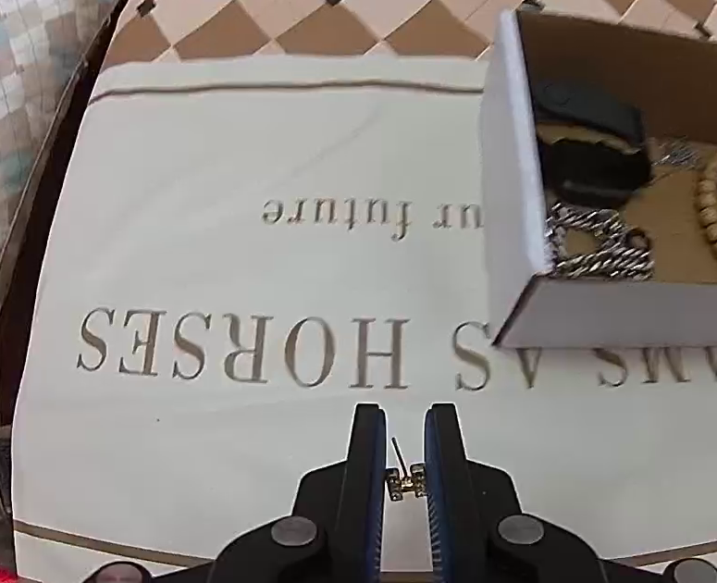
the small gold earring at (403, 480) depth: 20.3 cm.
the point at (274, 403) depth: 22.1 cm.
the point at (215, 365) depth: 22.7 cm.
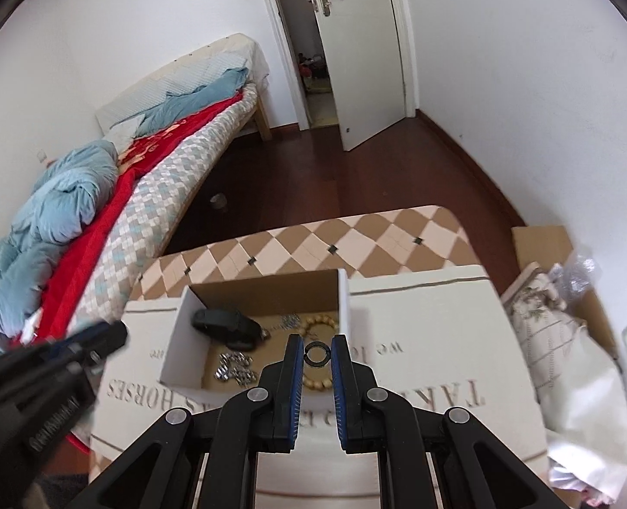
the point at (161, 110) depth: 150.4 cm.
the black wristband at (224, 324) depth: 26.5 cm.
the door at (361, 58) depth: 129.4 cm.
